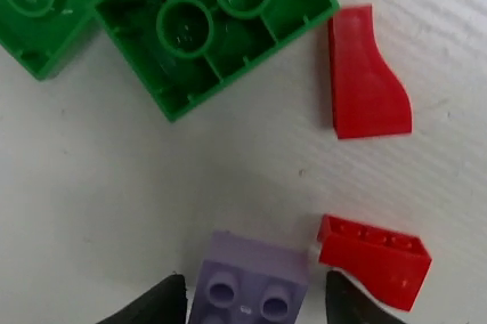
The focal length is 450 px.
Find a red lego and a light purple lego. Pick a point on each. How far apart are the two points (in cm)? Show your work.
Red lego: pixel (391, 261), depth ≈ 13.0 cm
Light purple lego: pixel (252, 284), depth ≈ 13.1 cm
Difference across the image ≈ 4.1 cm
Depth difference = 13.1 − 13.0 = 0.1 cm
Distance = √(difference across the image² + depth difference²) = √(4.1² + 0.1²) = 4.1 cm
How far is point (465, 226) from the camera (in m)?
0.14
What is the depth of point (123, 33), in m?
0.10
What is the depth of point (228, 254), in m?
0.13
